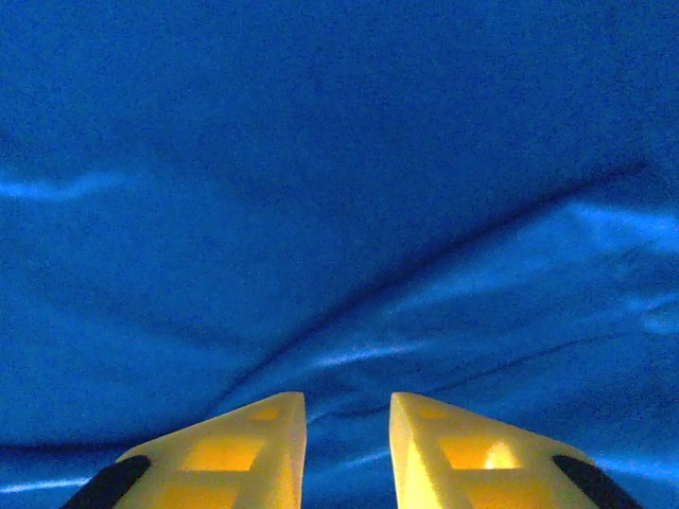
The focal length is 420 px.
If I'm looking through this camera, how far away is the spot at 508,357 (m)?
0.133
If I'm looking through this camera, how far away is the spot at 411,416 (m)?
0.076
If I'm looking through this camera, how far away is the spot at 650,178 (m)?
0.108
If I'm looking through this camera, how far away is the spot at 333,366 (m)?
0.145
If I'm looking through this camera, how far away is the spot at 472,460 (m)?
0.071
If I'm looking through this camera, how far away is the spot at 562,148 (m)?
0.109
